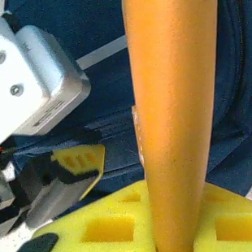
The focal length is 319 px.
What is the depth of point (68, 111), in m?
0.170
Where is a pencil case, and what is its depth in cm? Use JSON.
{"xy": [168, 45], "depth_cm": 5.9}
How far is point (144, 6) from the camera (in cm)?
6.1
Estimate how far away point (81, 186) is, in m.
0.201
